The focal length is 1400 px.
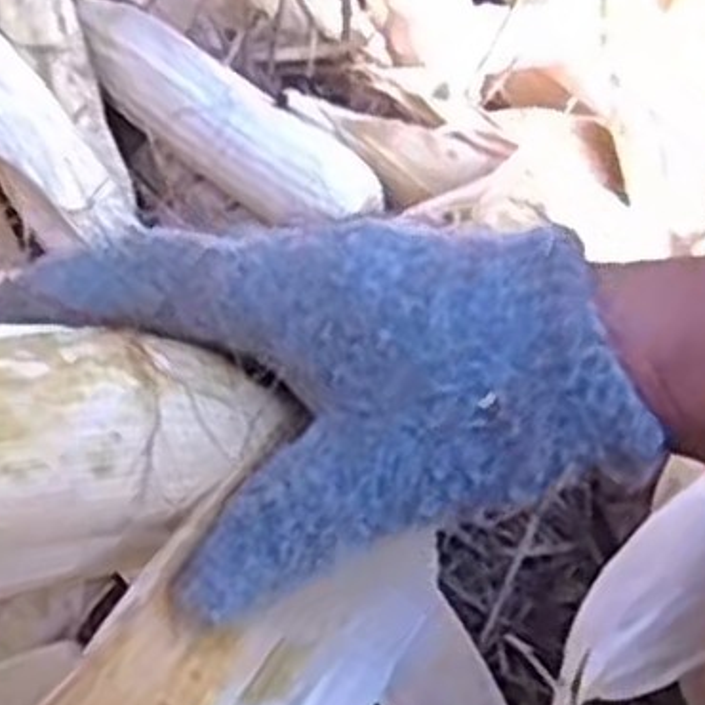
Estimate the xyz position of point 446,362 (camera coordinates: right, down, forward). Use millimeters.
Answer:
(22, 2, 327)

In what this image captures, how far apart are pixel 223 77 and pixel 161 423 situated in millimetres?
502

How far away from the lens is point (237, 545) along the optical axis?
1.072ft

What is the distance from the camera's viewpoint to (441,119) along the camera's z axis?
795 mm

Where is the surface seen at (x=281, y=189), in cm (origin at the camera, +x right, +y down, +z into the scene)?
(-4.0, -9.0, 77.3)

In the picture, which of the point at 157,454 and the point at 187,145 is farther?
the point at 187,145

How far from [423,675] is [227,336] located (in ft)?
1.509

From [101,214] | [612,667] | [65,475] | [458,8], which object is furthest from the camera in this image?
[458,8]

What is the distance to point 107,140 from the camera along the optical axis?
80.3 cm

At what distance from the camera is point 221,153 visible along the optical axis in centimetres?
78.1

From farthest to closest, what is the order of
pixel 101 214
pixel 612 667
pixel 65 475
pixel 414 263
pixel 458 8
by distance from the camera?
pixel 458 8
pixel 101 214
pixel 612 667
pixel 414 263
pixel 65 475

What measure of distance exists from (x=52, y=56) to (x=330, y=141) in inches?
6.56

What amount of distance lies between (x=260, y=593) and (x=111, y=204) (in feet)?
1.545

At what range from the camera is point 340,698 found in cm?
32.2

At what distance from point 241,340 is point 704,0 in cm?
68.2

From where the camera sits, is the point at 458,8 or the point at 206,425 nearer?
the point at 206,425

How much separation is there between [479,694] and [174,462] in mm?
489

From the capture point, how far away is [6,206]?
75.7 cm

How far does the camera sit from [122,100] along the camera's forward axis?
0.805m

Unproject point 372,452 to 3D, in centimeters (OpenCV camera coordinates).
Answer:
(0.5, 2.3, 32.8)

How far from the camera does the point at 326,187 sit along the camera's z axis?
76.9 centimetres

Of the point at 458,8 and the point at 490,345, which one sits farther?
the point at 458,8

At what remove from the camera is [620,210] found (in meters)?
0.854
